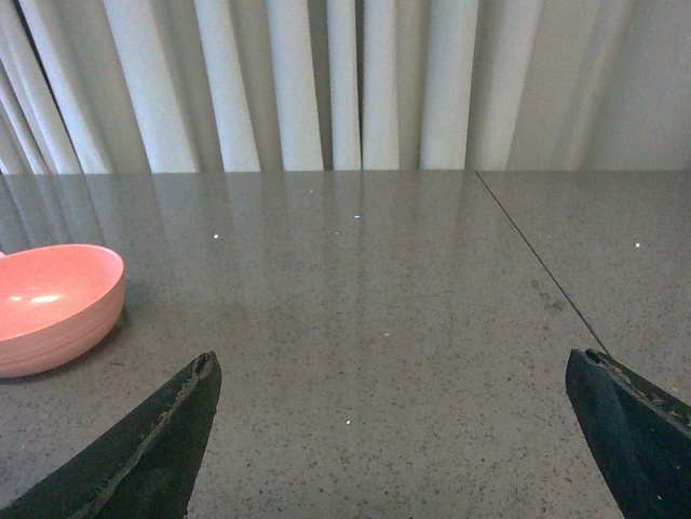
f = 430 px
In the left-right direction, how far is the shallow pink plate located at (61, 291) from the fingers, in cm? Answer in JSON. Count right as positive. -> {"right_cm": -27.1}
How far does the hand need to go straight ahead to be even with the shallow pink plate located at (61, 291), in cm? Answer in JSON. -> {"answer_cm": 25.0}
